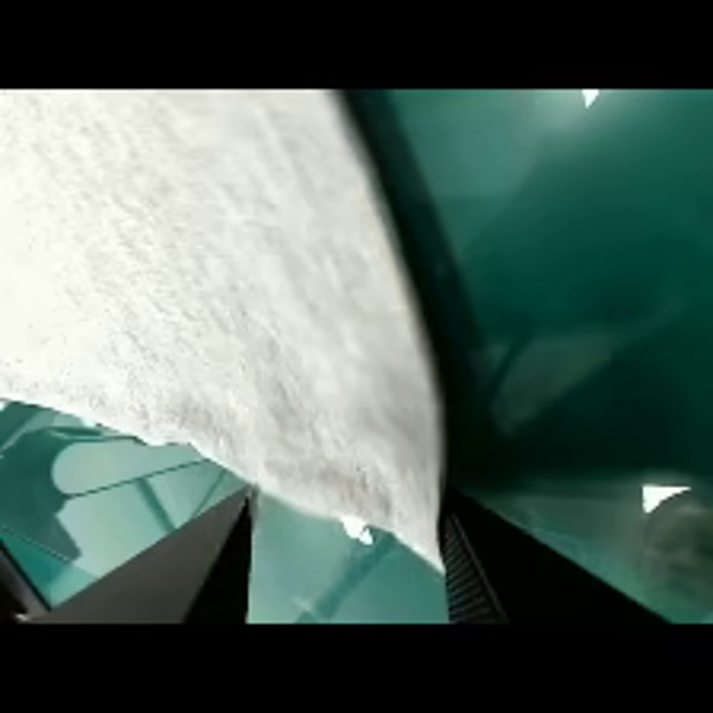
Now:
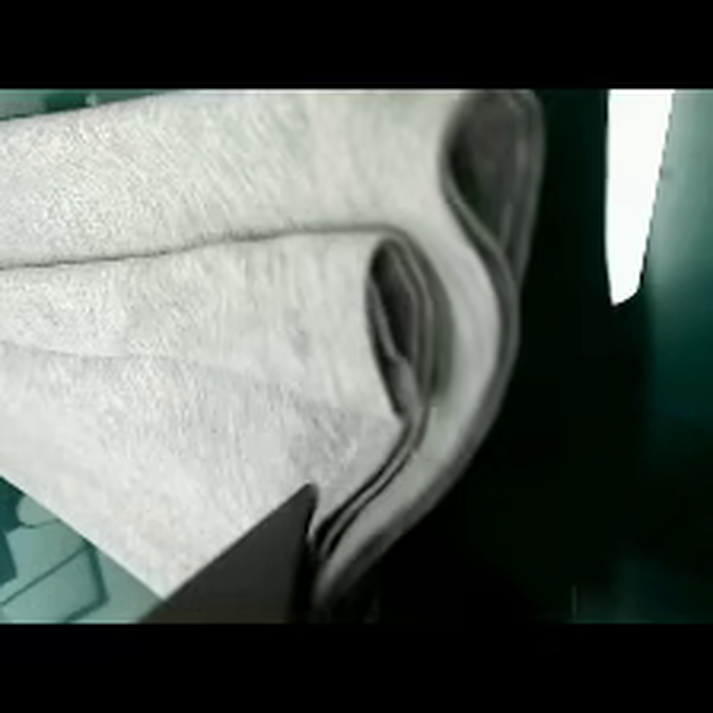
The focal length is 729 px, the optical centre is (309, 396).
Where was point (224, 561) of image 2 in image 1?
on the gripper
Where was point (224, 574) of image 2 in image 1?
on the gripper
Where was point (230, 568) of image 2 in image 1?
on the gripper
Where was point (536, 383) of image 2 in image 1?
out of view
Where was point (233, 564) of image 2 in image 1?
on the gripper
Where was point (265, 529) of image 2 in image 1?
on the gripper
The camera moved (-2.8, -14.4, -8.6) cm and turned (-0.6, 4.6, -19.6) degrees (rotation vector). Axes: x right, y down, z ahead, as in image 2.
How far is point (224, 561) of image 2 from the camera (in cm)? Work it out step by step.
Same point in image 1: it moves with the camera, so can't triangulate
Estimated depth ≈ 12.4 cm
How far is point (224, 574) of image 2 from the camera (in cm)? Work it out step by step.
Same point in image 1: it moves with the camera, so can't triangulate
Estimated depth ≈ 12.0 cm
